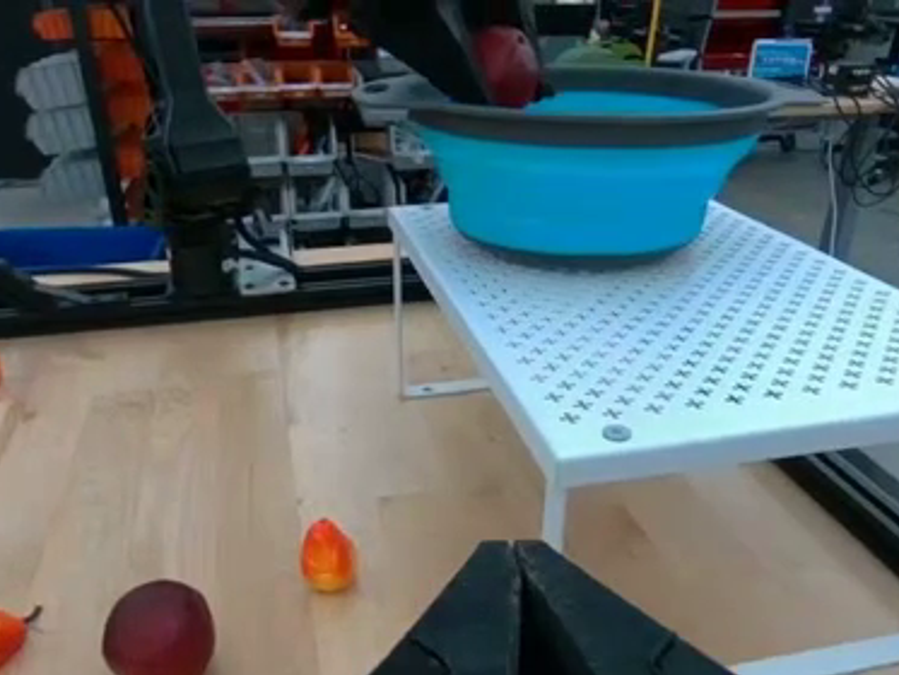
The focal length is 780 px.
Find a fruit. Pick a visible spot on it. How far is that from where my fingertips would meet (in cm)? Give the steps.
Where the fingertips would meet: pixel (508, 572), depth ≈ 10.9 cm
Fruit: pixel (157, 635), depth ≈ 32.7 cm
Forward = object depth - fingertip depth = 32.7 - 10.9 = 21.8 cm
Right of the fingertips ≈ -12.6 cm
Down from the fingertips ≈ 6.4 cm
Straight-line distance = √(forward² + right² + down²) = √(21.8² + (-12.6)² + 6.4²) = 26.0 cm
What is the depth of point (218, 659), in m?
0.361
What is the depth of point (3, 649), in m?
0.356
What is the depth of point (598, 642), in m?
0.073
